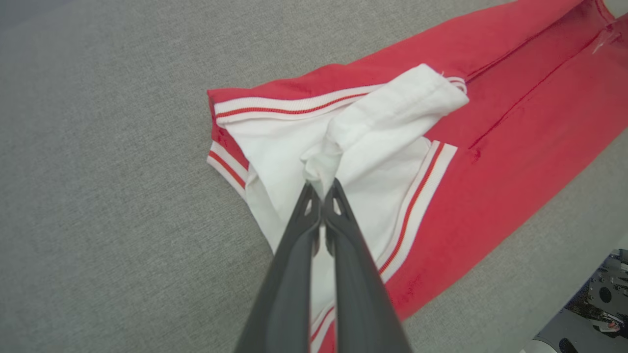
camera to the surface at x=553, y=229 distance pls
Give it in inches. 7.3 in from the camera.
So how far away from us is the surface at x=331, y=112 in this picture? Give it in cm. I'd say 17.4 cm.
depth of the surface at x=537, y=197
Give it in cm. 18.5 cm.
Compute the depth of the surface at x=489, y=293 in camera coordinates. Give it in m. Close to 0.168 m.
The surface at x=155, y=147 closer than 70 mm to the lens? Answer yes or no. No.
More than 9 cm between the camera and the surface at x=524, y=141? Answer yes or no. Yes.
